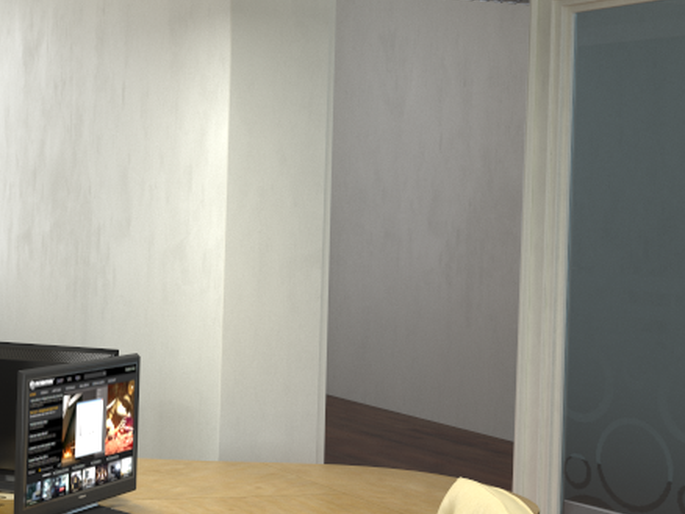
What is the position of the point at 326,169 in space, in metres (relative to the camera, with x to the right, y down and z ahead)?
(-0.08, -0.43, 7.09)

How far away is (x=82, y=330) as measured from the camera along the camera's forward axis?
8.08 m

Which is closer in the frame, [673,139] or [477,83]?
[673,139]

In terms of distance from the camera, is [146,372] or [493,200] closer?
[146,372]

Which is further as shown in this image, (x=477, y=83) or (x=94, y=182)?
(x=477, y=83)

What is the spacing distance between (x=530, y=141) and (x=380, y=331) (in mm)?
6114

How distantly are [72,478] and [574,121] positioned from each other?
3.83 meters

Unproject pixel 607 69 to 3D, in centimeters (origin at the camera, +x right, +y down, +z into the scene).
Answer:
(123, -93, 750)

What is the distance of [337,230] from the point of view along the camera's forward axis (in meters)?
14.3

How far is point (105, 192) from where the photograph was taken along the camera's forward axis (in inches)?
309

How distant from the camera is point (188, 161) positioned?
707 cm

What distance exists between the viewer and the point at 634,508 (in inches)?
291

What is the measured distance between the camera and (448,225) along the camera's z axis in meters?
13.0

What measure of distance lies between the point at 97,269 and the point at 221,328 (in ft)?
4.57

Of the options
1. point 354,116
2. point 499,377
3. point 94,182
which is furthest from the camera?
point 354,116

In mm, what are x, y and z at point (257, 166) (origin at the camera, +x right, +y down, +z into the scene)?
(-392, -431, 6862)

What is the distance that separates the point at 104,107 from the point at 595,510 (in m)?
3.22

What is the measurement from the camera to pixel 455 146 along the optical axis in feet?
42.3

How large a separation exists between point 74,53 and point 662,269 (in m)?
3.33

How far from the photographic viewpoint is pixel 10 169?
9044mm

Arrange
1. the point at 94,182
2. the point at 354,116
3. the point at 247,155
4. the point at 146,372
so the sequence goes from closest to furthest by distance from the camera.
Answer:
the point at 247,155, the point at 146,372, the point at 94,182, the point at 354,116

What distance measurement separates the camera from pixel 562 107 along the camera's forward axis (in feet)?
25.2

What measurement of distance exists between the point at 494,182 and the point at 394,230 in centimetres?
136
